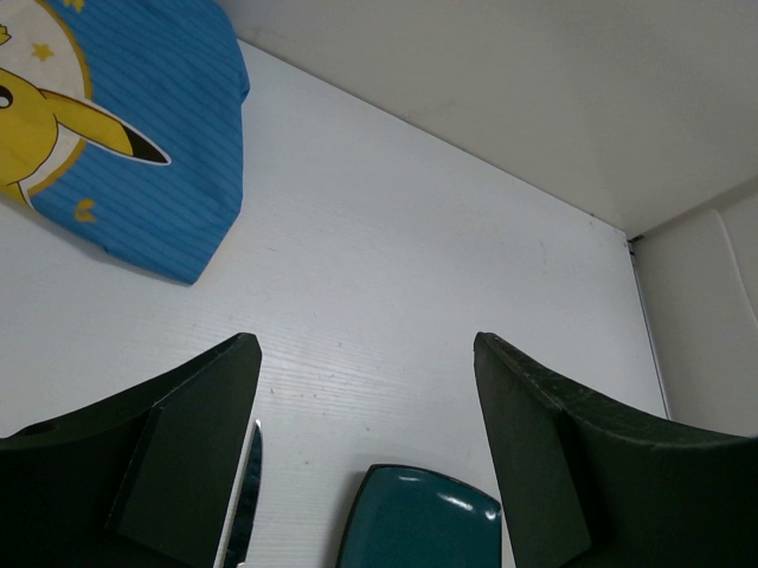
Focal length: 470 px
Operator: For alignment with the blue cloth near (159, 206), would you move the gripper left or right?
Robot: left
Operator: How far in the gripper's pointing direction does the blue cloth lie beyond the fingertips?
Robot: 24.6cm
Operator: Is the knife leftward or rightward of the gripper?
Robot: left
